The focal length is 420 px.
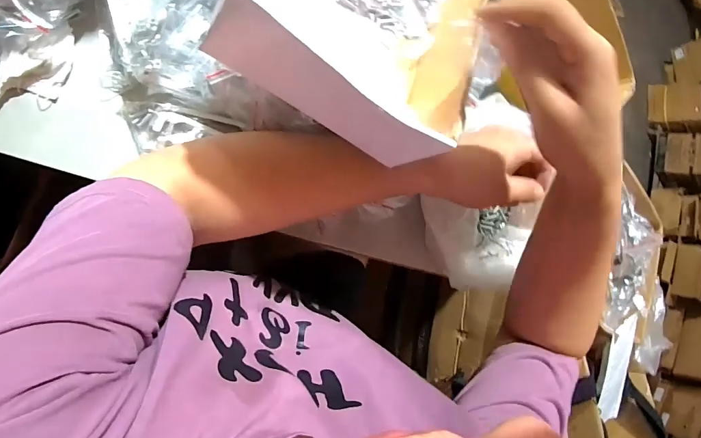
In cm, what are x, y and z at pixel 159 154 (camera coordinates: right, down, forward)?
(-13.1, -4.5, 26.8)

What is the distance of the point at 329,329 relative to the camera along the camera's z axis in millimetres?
347

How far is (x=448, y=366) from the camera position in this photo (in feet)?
2.206

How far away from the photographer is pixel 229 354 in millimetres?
258

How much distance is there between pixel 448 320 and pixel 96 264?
1.971 feet

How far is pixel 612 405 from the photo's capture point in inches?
24.92

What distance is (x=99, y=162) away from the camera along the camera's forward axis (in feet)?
1.017

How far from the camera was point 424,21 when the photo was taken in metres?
0.321

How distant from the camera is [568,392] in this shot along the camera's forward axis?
30.4 cm

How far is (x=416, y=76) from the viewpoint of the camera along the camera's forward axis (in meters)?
0.307

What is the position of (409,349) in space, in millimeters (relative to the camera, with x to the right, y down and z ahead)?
(118, 248, 774)

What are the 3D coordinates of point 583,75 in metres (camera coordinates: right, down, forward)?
(0.126, -0.073, 0.189)

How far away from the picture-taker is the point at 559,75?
201 mm
